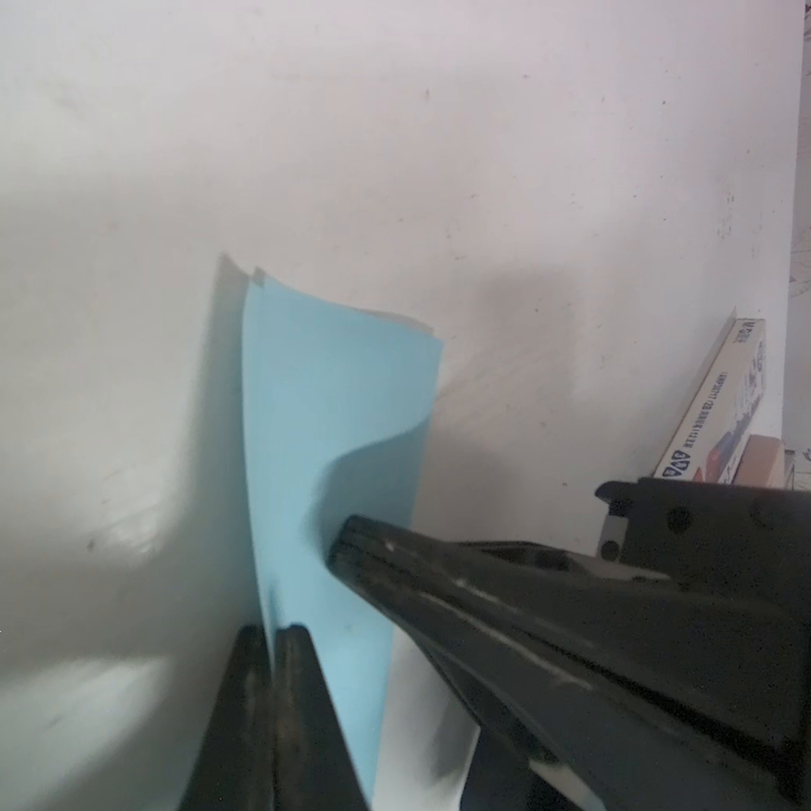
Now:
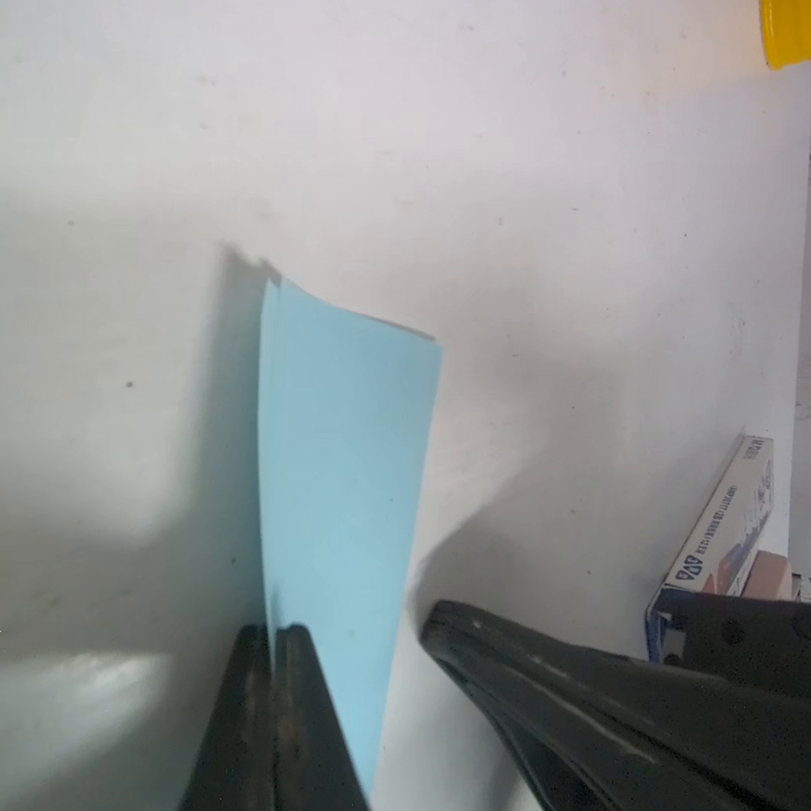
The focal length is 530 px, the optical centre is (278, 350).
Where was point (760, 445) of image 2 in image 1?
[751, 327]
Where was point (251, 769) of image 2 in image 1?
on the gripper
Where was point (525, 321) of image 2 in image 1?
[468, 216]
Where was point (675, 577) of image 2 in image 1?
[662, 474]
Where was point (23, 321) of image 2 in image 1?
out of view
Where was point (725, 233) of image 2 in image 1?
[711, 99]
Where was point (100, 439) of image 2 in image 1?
out of view
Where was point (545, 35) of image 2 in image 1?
out of view
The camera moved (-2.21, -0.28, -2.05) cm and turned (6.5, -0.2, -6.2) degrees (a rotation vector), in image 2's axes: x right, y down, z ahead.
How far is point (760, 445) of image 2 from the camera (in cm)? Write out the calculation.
Same point in image 1: (751, 327)
Lens distortion: small
Corrected for the turn = (751, 327) rotated by (-6.5, 0.2, 6.2) degrees = (754, 439)
Shift in x = 754 - 760 = -6 px, too small to triangulate
Estimated depth: about 35.9 cm
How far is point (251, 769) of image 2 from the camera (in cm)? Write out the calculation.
Same point in image 1: it moves with the camera, so can't triangulate
Estimated depth: about 6.5 cm
